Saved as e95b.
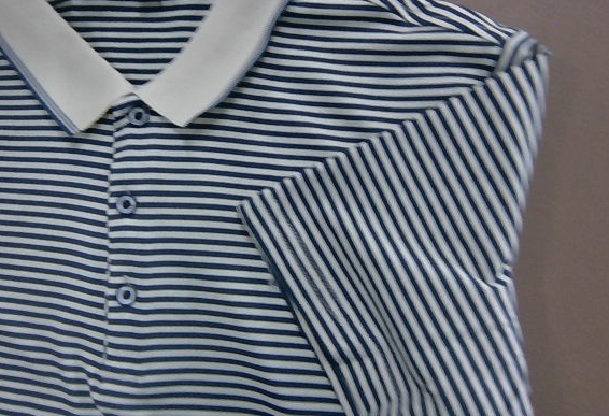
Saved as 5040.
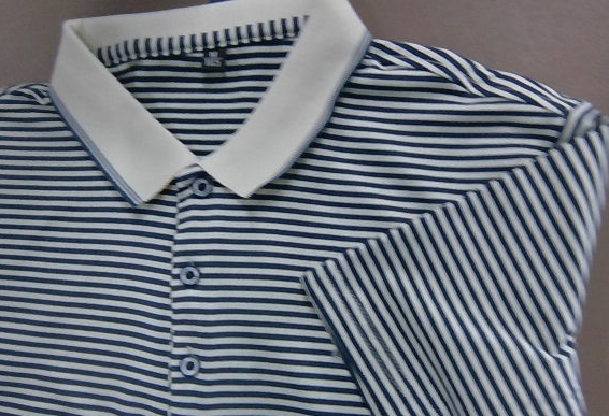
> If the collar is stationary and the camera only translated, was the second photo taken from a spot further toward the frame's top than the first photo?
Yes
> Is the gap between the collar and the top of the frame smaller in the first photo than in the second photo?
Yes
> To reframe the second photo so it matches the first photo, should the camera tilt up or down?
Down
